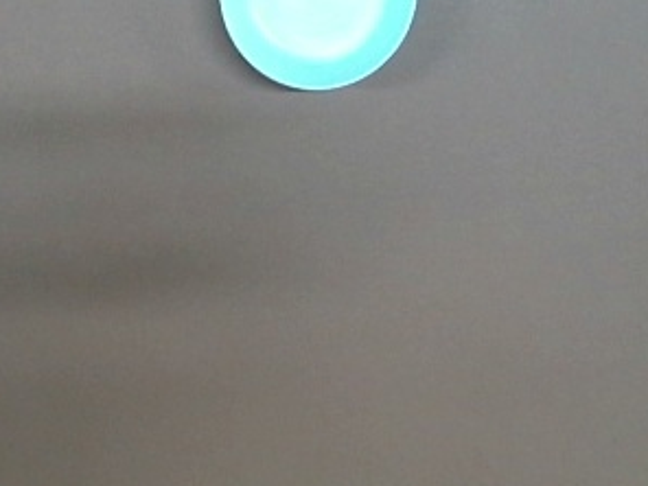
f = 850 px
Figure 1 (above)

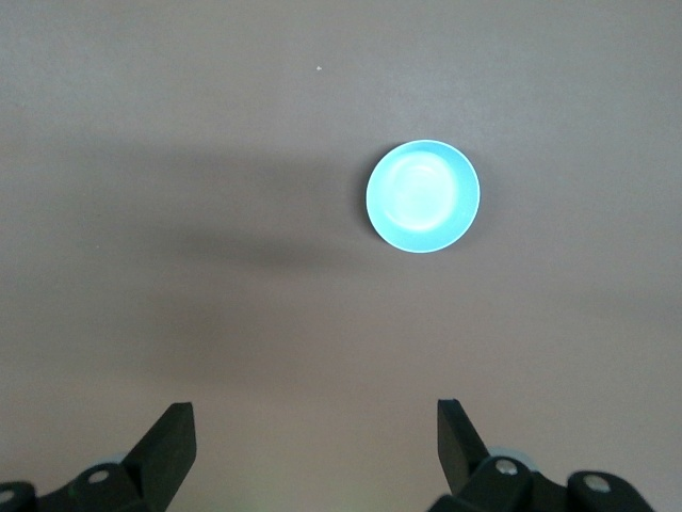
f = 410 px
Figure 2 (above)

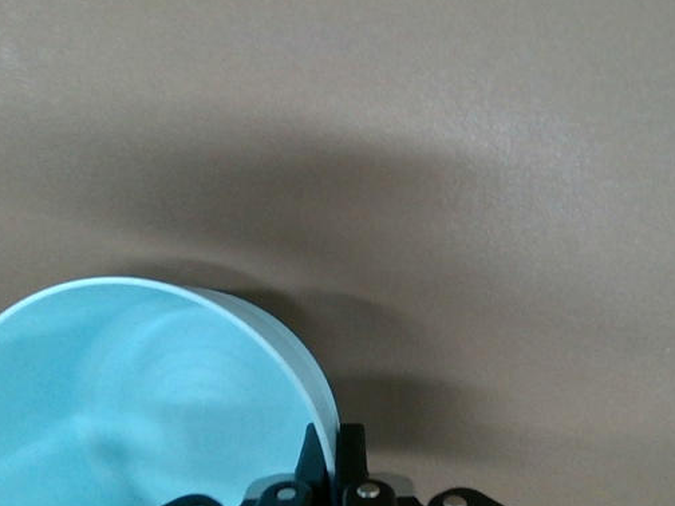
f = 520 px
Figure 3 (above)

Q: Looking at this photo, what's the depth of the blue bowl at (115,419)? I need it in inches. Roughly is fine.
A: From the lens, the blue bowl at (115,419) is about 8 inches away.
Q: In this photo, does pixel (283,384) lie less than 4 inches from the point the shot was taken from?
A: no
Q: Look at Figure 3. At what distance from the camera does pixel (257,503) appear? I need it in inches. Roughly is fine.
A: The depth of pixel (257,503) is 5 inches.
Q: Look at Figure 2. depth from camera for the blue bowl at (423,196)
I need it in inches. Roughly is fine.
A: Looking through the camera, the blue bowl at (423,196) is about 18 inches away.
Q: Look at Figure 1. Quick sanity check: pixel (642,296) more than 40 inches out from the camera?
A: no
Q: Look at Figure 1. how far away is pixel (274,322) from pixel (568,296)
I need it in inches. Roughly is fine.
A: distance from pixel (568,296) to pixel (274,322) is roughly 8 inches
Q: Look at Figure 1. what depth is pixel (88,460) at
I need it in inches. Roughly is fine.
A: Pixel (88,460) lies at roughly 25 inches from the camera.
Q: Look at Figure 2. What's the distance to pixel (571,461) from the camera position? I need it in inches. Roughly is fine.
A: From where the picture was taken, pixel (571,461) is about 22 inches away.
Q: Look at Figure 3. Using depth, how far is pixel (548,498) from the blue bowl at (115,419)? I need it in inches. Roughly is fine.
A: The segment joining pixel (548,498) and the blue bowl at (115,419) has a length of 6 inches.
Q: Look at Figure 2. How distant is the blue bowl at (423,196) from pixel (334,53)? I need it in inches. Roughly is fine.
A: The direct distance between pixel (334,53) and the blue bowl at (423,196) works out to 7 inches.
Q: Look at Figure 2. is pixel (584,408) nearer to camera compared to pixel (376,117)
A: no
